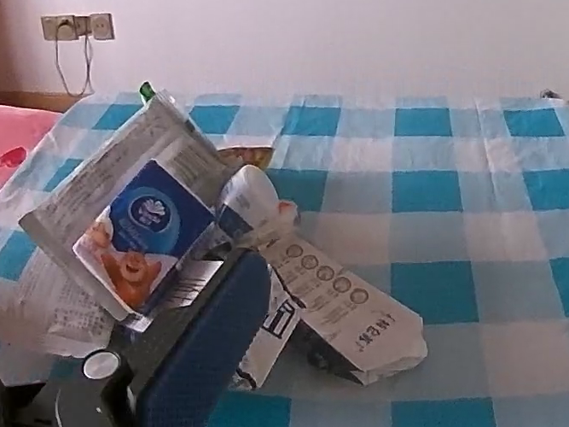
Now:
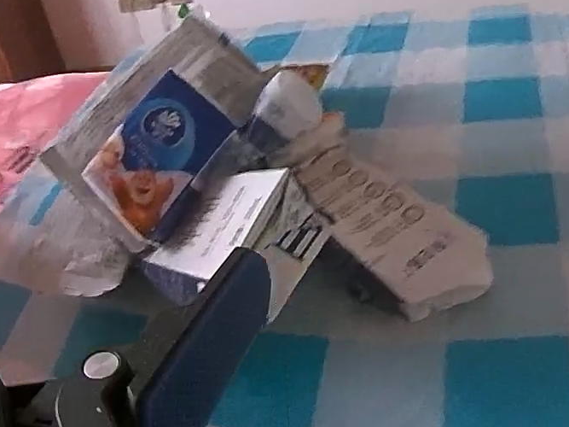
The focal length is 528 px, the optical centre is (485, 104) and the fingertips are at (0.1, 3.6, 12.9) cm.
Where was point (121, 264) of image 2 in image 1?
[106, 330]
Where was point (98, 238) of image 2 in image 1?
[83, 305]
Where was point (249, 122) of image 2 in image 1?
[219, 209]
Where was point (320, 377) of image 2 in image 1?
out of view
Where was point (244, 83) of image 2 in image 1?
[211, 172]
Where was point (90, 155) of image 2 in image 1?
[76, 230]
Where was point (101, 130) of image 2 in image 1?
[82, 205]
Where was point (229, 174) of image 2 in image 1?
[204, 257]
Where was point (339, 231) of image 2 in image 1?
[304, 313]
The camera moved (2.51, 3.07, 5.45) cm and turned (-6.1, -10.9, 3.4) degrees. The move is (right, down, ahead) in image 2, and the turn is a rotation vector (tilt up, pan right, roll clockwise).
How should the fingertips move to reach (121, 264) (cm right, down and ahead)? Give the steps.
In image 1: (106, 330)
Lens distortion: too large to triangulate
Depth ≈ 20.8 cm
Right of the camera ≈ -18.2 cm
Down from the camera ≈ 8.0 cm
From the fingertips = (right, down, depth) − fingertips = (-18.2, 8.0, 20.8) − (0.1, 3.6, 12.9) = (-18.3, 4.4, 7.9) cm
If I closed now, would that point be between the fingertips? no
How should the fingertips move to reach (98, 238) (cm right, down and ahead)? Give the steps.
In image 1: (83, 305)
Lens distortion: too large to triangulate
Depth ≈ 21.2 cm
Right of the camera ≈ -20.1 cm
Down from the camera ≈ 7.0 cm
From the fingertips = (right, down, depth) − fingertips = (-20.1, 7.0, 21.2) − (0.1, 3.6, 12.9) = (-20.2, 3.4, 8.3) cm
If I closed now, would that point be between the fingertips? no
